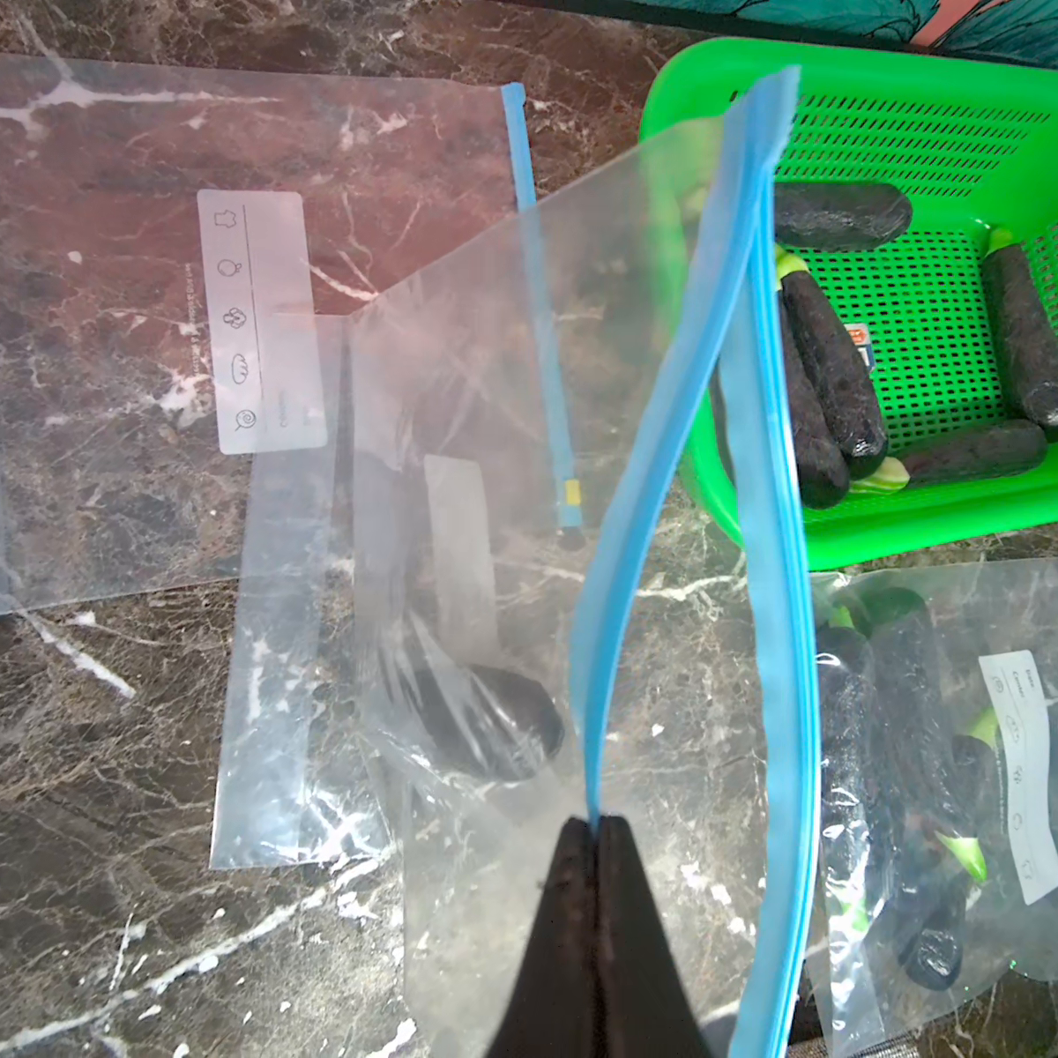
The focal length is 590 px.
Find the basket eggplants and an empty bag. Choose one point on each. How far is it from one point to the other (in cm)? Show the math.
Basket eggplants: pixel (837, 365), depth ~ 38.5 cm
Empty bag: pixel (130, 321), depth ~ 31.0 cm
Offset in the image plane ~ 40.0 cm
Depth offset = 38.5 - 31.0 = 7.5 cm
Straight-line distance = sqrt(offset in the image plane**2 + depth offset**2) = sqrt(40.0**2 + 7.5**2) = 40.7 cm
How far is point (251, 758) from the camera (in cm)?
30.1
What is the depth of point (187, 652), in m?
0.299
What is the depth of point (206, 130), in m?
0.333
